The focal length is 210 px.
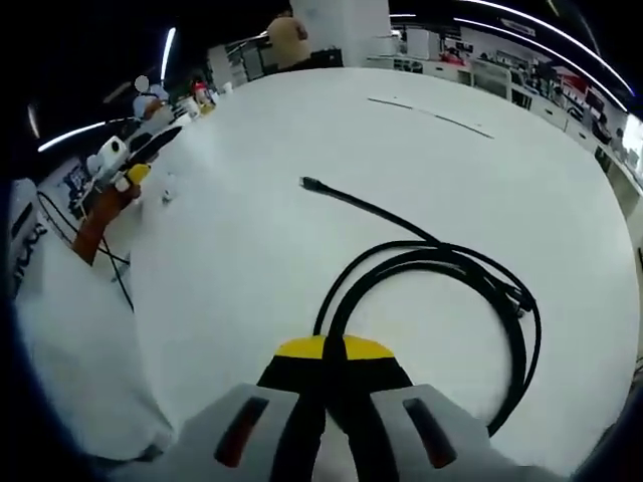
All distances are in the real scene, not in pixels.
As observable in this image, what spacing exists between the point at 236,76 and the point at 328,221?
23.073 ft

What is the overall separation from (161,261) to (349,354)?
0.24 m

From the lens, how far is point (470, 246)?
0.15 m

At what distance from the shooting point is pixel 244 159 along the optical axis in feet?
0.99

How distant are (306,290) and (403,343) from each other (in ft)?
0.26

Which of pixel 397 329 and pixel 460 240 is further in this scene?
pixel 460 240

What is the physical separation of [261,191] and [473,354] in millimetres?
260

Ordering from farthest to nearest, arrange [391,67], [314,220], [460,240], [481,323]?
[391,67] → [314,220] → [460,240] → [481,323]

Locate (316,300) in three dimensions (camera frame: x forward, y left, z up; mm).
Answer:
(147, 12, -40)

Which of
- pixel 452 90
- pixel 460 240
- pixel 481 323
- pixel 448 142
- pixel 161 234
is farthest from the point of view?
pixel 452 90

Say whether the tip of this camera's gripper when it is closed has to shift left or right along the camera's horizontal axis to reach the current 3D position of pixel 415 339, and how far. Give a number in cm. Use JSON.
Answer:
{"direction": "right", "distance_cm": 4.1}

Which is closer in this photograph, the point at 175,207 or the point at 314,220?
the point at 314,220

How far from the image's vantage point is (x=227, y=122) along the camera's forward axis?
50.7 cm

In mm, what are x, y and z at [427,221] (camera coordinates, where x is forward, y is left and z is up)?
(175, -83, 21)

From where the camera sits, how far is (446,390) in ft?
0.31

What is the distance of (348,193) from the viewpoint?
0.689 ft

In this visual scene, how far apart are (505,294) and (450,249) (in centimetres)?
6.0

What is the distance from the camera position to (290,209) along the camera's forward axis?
0.21 m

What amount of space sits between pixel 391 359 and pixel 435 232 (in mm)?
121

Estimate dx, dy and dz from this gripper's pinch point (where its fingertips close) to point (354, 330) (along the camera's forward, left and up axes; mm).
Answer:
(3, -2, -1)

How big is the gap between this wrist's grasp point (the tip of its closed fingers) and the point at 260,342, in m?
0.06

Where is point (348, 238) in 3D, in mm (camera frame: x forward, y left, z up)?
(176, -12, 5)

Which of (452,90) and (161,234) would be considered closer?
(161,234)

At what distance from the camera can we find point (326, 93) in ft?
1.64

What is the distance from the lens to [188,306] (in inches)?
6.12

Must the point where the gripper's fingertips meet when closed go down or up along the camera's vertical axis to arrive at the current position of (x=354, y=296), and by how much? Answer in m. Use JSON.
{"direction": "up", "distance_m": 0.020}

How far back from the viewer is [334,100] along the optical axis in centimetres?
43.4
